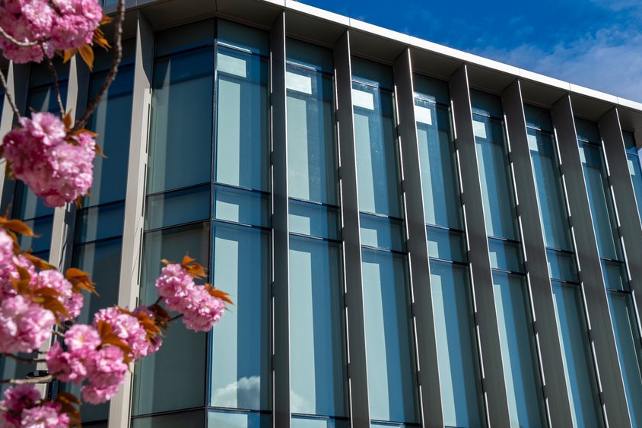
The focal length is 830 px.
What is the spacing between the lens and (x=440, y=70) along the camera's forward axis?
2355cm

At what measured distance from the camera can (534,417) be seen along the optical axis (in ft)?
67.0

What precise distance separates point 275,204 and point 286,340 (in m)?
3.36

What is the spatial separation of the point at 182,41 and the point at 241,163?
12.7 ft

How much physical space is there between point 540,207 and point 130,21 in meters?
12.1

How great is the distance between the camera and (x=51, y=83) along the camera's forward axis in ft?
72.5

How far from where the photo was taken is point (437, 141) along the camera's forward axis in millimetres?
22895

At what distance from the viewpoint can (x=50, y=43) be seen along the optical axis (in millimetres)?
6495

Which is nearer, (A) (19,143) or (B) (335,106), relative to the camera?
(A) (19,143)

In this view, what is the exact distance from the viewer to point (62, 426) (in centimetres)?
530

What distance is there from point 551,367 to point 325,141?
8.24 meters

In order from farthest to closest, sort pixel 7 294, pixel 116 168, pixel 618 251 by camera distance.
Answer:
pixel 618 251, pixel 116 168, pixel 7 294

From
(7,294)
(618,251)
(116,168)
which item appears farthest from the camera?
(618,251)

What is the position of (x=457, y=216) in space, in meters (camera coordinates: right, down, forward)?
(3.66, 0.06, 22.11)

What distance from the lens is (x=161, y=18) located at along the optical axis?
69.7ft

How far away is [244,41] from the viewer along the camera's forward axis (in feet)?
70.2

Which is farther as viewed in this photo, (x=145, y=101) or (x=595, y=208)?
(x=595, y=208)

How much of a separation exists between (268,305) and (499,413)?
6.20m

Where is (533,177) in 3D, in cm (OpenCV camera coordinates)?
(598, -103, 2319)

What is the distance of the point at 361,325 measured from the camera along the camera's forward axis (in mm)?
18912

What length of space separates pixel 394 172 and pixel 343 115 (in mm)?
2010

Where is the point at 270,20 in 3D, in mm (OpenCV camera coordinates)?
(-1294, -4977, 21533)

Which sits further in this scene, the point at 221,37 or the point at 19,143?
the point at 221,37
